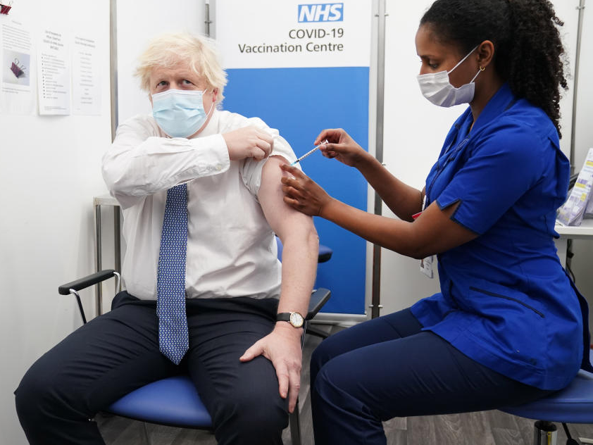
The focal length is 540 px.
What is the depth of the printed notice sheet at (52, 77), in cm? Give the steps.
Edge pixels: (53, 29), (55, 116)
True size ≈ 31.3 cm
Size in pixels = √((55 - 53)² + (116 - 29)²) = 87 px
Depth = focal length · true size / size in pixels = 540 · 31.3 / 87 = 194.3 cm
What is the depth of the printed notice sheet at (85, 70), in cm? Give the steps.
Edge pixels: (87, 37), (87, 115)
True size ≈ 31.6 cm
Size in pixels = 115 - 37 = 78 px
Depth = focal length · true size / size in pixels = 540 · 31.6 / 78 = 218.8 cm
